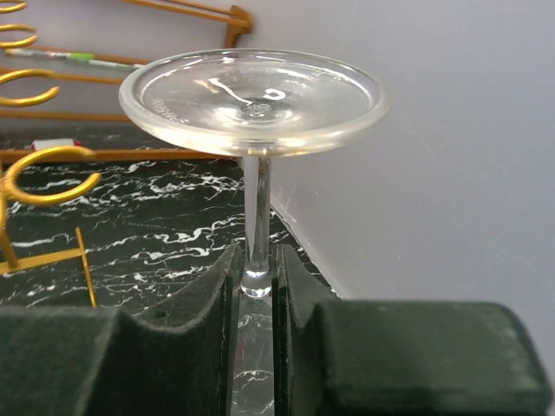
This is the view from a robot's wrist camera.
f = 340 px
Straight-line distance, the surface at (189, 252) to the surface at (535, 344): 472 millimeters.
The distance between the lens and the surface at (85, 80) is 673 millimeters.
Of the surface at (535, 344) and the surface at (189, 252), the shallower in depth is the surface at (535, 344).
The camera is separated from the surface at (353, 236) by 561 millimeters.
The camera depth at the surface at (232, 47) is 800 millimeters.
The surface at (232, 47) and the surface at (353, 236) are 542 millimeters apart.
Judging by eye, the surface at (455, 57) is 395 millimeters from the camera.
